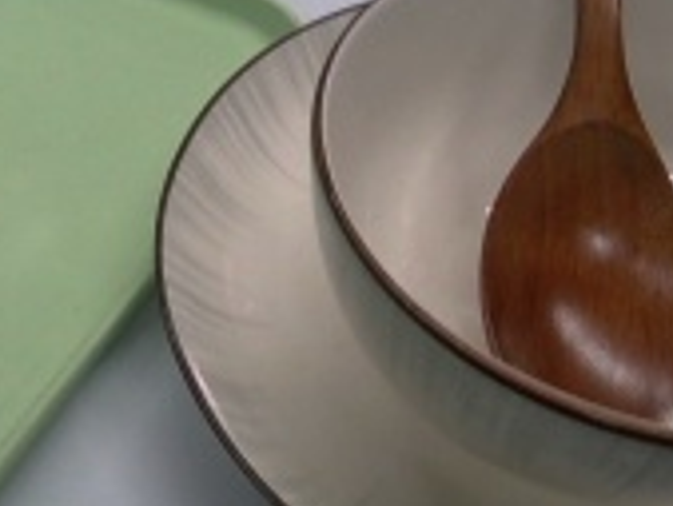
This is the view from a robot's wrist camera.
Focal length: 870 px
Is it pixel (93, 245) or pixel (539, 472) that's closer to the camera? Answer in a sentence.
In the comparison between pixel (93, 245) and pixel (539, 472), the closer to the camera is pixel (539, 472).
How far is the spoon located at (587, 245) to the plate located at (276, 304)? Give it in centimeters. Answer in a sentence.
The direct distance between the spoon located at (587, 245) and the plate located at (276, 304) works out to 7.1 centimeters.
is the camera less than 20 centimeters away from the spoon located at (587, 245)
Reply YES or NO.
YES
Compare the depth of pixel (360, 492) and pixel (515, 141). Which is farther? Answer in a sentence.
Between pixel (515, 141) and pixel (360, 492), the one that lies farther from the camera is pixel (515, 141).
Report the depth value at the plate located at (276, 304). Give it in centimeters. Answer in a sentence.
In camera coordinates, the plate located at (276, 304) has a depth of 20.3 centimeters.
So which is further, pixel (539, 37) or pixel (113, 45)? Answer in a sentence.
Depth comparison of pixel (539, 37) and pixel (113, 45): the farther is pixel (113, 45).
